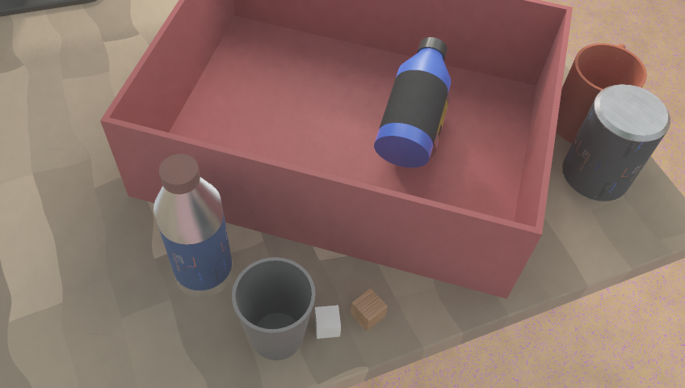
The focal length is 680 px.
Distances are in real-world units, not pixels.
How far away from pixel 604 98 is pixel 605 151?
53 millimetres

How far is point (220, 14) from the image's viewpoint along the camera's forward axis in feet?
2.701

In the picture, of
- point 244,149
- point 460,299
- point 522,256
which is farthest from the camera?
point 244,149

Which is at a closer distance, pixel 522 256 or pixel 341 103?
pixel 522 256

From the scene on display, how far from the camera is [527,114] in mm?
802

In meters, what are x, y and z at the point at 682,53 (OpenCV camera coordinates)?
(0.956, -0.394, 1.922)

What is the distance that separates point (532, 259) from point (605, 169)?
117mm

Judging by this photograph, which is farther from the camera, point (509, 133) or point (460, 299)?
point (509, 133)

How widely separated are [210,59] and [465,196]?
0.350 metres

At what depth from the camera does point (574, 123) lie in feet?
2.494

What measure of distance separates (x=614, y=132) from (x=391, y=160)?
0.215 metres

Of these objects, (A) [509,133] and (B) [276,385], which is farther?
(A) [509,133]

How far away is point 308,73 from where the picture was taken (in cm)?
82.3

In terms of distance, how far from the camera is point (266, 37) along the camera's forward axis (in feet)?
2.806

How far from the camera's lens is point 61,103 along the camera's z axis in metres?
0.783

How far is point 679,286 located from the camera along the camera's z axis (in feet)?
4.904

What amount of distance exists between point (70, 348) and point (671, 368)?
3.979 feet

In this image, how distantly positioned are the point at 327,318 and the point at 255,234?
0.418 feet

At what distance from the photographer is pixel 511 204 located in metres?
0.726

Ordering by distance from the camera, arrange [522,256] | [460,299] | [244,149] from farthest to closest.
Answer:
[244,149]
[460,299]
[522,256]

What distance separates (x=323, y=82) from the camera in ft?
2.678

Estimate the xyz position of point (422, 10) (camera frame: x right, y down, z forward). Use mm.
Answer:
(93, -211, 787)

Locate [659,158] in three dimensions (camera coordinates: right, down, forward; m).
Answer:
(0.790, -0.090, 1.701)
